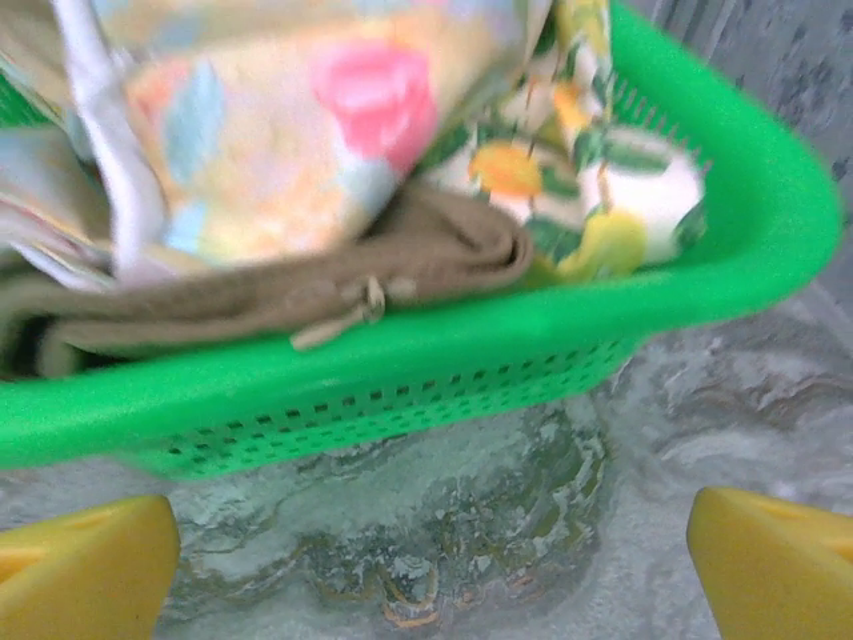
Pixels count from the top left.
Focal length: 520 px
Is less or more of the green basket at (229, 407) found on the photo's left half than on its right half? more
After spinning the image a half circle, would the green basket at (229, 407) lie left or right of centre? right
